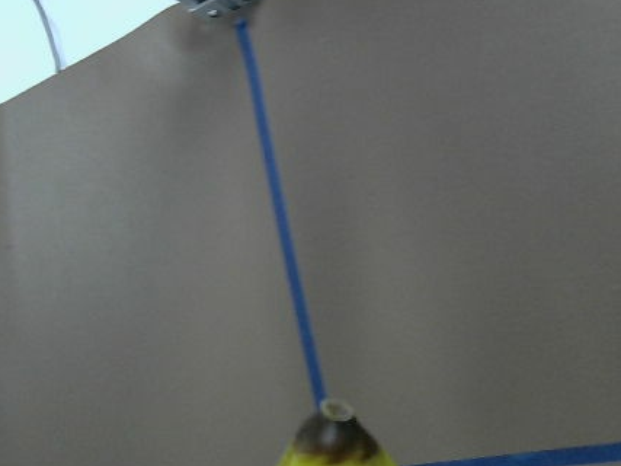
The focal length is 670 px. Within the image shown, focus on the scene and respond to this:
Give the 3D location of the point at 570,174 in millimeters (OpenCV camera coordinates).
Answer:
(157, -36, 414)

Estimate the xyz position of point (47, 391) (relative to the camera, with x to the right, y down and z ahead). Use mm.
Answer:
(-241, 144, 603)

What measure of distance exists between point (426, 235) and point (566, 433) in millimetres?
145

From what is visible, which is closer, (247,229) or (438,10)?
(438,10)

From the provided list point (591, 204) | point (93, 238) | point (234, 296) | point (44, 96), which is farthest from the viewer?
point (44, 96)

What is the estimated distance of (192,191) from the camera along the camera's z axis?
550mm

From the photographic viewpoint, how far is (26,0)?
0.845m

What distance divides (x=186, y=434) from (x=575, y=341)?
0.296 metres

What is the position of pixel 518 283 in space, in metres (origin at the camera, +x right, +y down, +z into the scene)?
(0.128, 0.031, 0.421)

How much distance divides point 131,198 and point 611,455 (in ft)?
1.346

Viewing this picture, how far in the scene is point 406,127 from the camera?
468 millimetres

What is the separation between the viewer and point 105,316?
0.580 metres

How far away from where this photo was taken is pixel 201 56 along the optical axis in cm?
56.2

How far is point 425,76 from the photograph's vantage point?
46.5cm

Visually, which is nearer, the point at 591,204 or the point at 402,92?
the point at 591,204

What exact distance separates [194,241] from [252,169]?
7.7 centimetres

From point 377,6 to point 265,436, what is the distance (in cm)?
32.3

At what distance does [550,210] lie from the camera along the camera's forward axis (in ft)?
1.369

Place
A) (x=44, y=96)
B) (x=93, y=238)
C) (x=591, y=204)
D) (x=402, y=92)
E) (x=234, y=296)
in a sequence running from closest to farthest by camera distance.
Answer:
(x=591, y=204)
(x=402, y=92)
(x=234, y=296)
(x=93, y=238)
(x=44, y=96)

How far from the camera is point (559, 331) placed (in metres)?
0.407

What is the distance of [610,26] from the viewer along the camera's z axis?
414mm

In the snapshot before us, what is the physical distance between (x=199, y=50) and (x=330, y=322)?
0.258m

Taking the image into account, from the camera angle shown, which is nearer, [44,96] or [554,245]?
[554,245]
